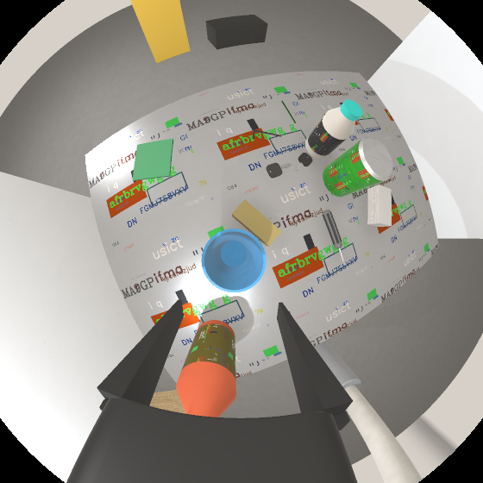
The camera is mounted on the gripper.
- if the hand moves 100 mm straight ahead, does it still fall short of the tile at pixel <153, 159>
[a] Yes [b] No
- [a]
- lateral/vertical alignment correction for the screwdriver at pixel <333, 231>
[a] right: 167 mm, up: 35 mm [b] left: 167 mm, down: 35 mm [c] left: 167 mm, up: 35 mm [d] right: 167 mm, down: 35 mm
- [a]
- How far does the hand need to go straight ahead to be even with the screwdriver at pixel <333, 231>?
[a] 47 mm [b] 88 mm [c] 164 mm [d] 307 mm
- [c]
- the can less than 500 mm from the end effector fingertips
[a] No [b] Yes
- [b]
- how much do i slide the jaws over and up or down so they're lined up on the block at pixel <256, 222>
[a] right: 32 mm, up: 50 mm [b] left: 32 mm, up: 50 mm [c] right: 32 mm, down: 50 mm [d] left: 32 mm, down: 50 mm
- [a]
- The spot at pixel <141, 157>: nearer than 100 mm to the end effector's fingertips?
[a] Yes [b] No
- [b]
- Can you see if the key at pixel <304, 160> is left of the fingertips?
[a] Yes [b] No
- [b]
